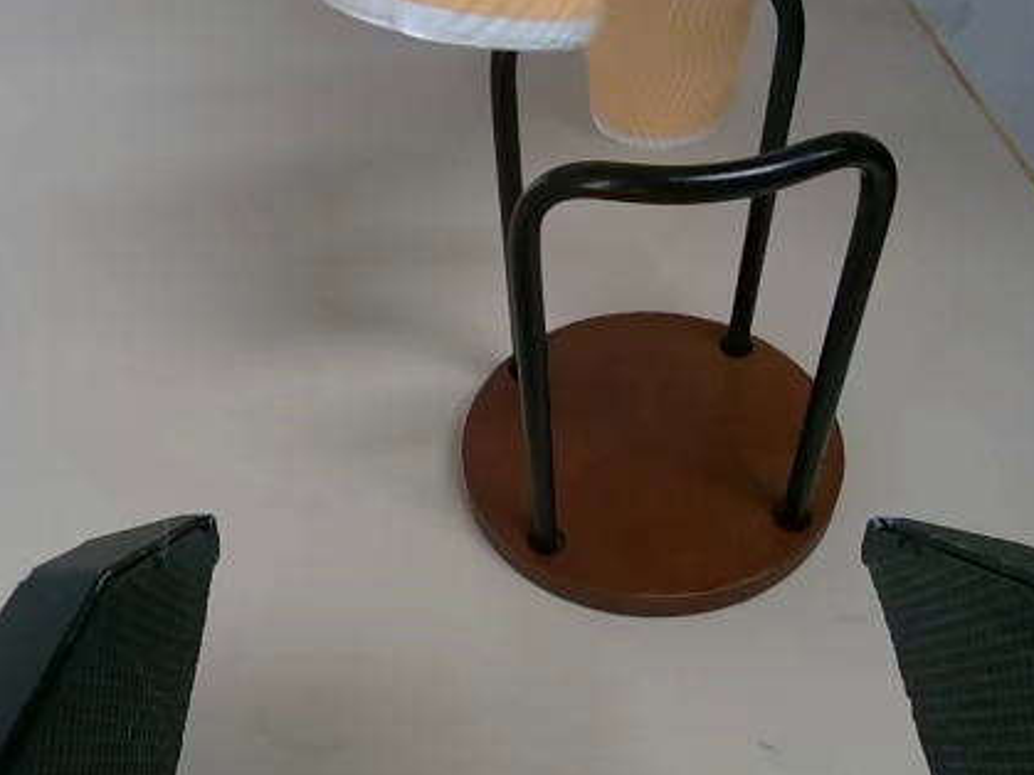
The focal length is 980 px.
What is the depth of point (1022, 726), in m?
0.08
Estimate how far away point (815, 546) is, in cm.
25.3
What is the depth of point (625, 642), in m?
0.24
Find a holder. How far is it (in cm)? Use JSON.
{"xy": [682, 408], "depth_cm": 27.1}
